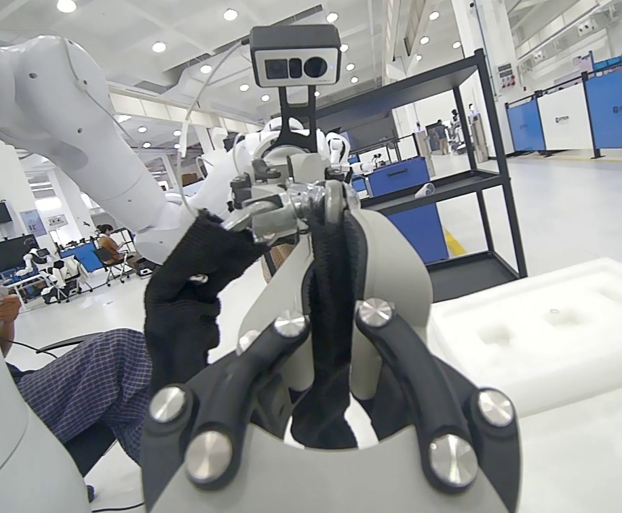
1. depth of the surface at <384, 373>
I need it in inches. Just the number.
3.4
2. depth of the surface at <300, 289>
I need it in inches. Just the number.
4.1
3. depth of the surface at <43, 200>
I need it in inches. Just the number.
243.0
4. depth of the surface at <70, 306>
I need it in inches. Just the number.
178.8
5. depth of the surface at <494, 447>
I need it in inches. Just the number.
2.5
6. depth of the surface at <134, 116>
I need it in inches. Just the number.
241.1
